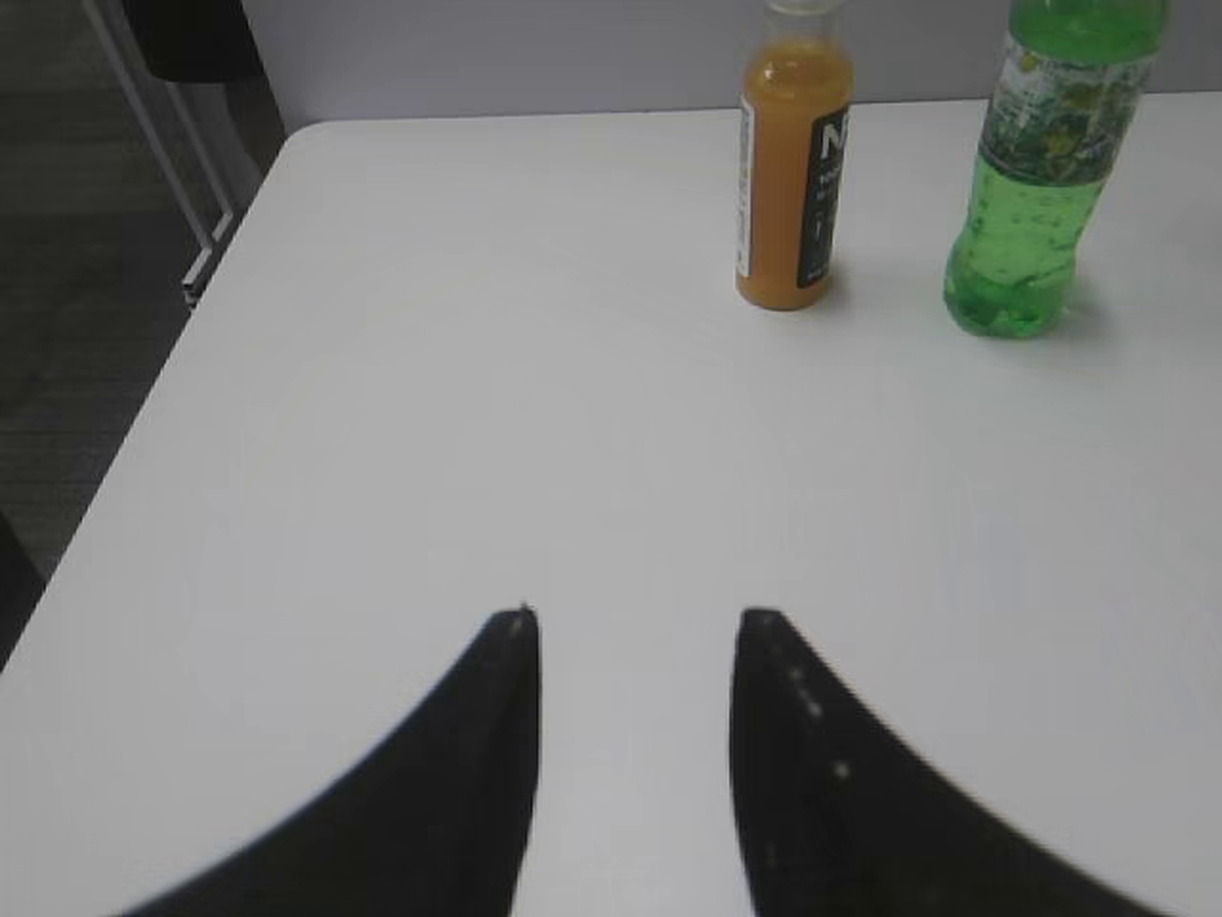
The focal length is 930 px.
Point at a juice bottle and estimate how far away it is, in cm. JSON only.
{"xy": [793, 163], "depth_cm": 43.8}
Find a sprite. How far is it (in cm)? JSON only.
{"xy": [1043, 182], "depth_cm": 40.7}
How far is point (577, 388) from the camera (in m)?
0.467
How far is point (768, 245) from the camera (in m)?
0.476
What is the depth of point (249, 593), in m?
0.391
